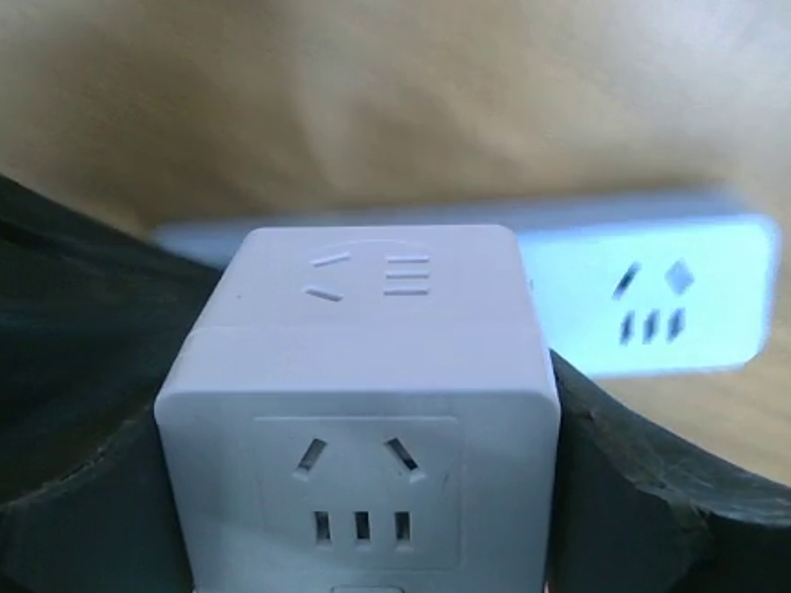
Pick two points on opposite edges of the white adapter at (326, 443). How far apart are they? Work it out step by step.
True size ≈ 5.7 cm
Endpoints: (164, 443), (556, 443)
Apparent size = 556 - 164 = 392 px
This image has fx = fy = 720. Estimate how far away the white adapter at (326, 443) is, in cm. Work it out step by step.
Depth = focal length · true size / apparent size = 720 · 5.7 / 392 = 10.5 cm
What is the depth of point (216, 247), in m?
0.20
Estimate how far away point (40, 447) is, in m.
0.09
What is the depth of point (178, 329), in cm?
16.1
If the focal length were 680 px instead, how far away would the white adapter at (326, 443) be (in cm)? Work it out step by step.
Depth = focal length · true size / apparent size = 680 · 5.7 / 392 = 9.9 cm
